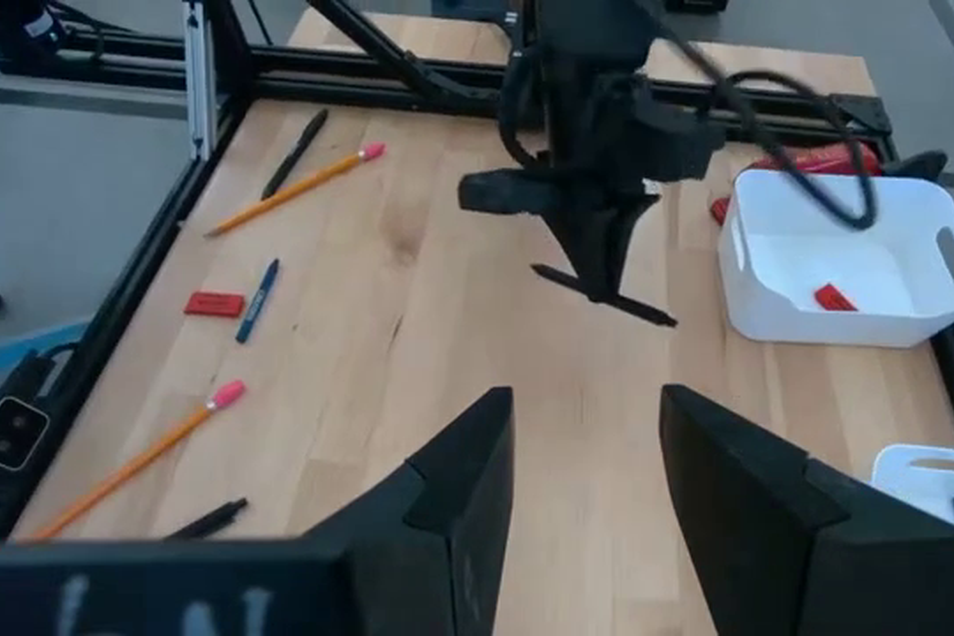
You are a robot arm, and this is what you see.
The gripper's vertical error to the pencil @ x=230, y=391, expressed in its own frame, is 0.16 m down.
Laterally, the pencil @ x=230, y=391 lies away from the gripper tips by 0.26 m to the left.
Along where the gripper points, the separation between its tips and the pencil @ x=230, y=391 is 0.31 m.
